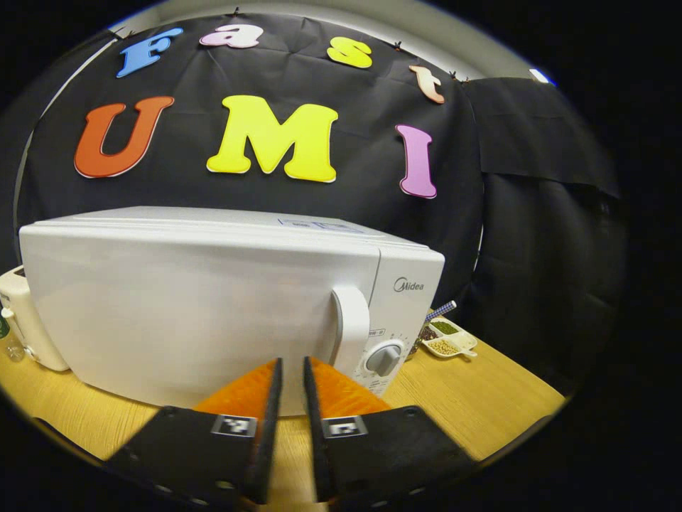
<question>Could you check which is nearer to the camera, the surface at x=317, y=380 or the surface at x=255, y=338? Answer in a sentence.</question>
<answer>Pretty sure it's the surface at x=317, y=380.</answer>
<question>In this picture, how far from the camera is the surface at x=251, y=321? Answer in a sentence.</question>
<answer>It's 13.7 centimetres away.</answer>
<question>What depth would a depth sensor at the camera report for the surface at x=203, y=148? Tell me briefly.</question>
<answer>Maybe 43.1 centimetres.</answer>
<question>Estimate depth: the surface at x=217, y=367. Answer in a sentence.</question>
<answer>The surface at x=217, y=367 sits about 13.7 centimetres away.</answer>
